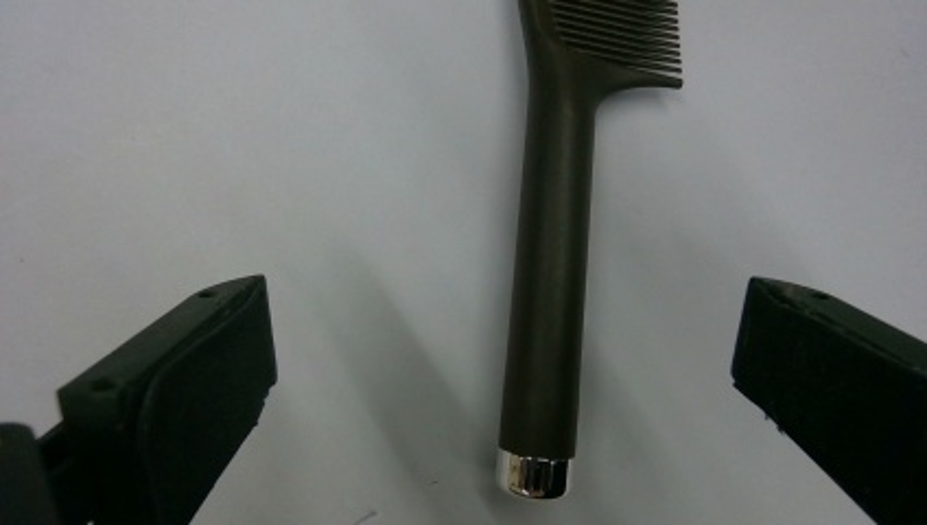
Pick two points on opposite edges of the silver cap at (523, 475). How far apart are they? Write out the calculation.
Actual size ~ 1.6 cm
Edges: (497, 471), (564, 482)
Apparent size = sqrt((564 - 497)**2 + (482 - 471)**2) = 68 px
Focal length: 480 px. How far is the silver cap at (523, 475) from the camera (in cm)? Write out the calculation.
Depth = focal length * actual size / apparent size = 480 * 1.6 / 68 = 11.3 cm
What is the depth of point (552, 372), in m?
0.114
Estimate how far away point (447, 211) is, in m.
0.133
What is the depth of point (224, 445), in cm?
7.0
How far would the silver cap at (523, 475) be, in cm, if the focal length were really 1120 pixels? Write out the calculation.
Depth = focal length * actual size / apparent size = 1120 * 1.6 / 68 = 26.4 cm
